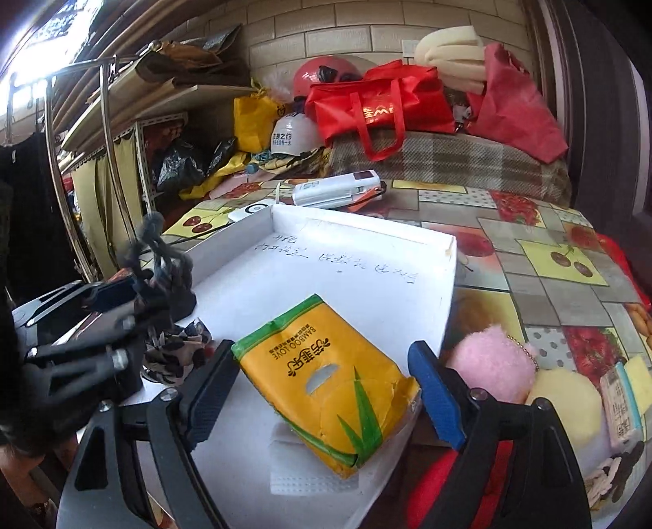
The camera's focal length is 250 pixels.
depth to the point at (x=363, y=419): 81 millimetres
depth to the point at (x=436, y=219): 368 millimetres
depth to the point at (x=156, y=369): 130 millimetres
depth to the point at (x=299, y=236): 334 millimetres
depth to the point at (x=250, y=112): 714 millimetres
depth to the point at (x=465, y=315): 200 millimetres
